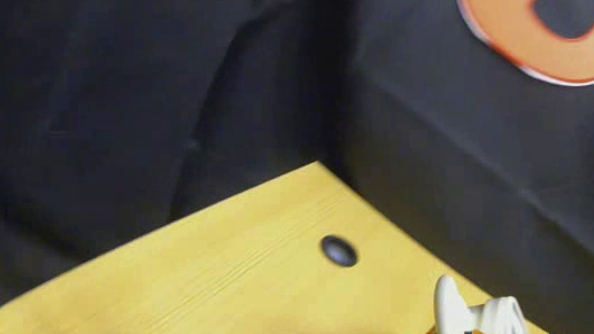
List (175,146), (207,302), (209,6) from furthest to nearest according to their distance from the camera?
(175,146)
(209,6)
(207,302)

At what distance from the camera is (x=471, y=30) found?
418 millimetres

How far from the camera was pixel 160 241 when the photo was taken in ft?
1.004

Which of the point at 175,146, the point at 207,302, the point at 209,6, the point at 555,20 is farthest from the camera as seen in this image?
the point at 175,146

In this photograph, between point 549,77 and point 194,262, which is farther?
point 549,77

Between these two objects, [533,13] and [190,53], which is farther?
[190,53]

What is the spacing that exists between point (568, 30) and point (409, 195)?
34.7 centimetres

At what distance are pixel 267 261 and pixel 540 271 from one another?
15.01 inches

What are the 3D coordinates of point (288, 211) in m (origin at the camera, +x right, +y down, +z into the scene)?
(-0.011, 0.059, 0.440)

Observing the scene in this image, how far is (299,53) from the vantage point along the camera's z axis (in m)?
0.558

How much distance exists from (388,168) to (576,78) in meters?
0.297

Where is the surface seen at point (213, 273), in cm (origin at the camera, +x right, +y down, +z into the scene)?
(-8.1, 10.0, 30.9)

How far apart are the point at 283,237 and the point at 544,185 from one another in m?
0.338

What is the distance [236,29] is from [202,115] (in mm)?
167

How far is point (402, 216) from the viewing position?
0.523 meters

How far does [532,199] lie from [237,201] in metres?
0.373

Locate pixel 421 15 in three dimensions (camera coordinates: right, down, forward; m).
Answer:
(0.151, -0.240, 0.449)

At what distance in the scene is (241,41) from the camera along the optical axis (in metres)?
0.568

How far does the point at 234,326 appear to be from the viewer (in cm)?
27.5

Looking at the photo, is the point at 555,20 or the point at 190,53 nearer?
the point at 555,20

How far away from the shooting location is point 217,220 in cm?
36.6

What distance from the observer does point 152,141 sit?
0.607 m

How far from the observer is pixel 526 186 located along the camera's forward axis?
1.342 ft
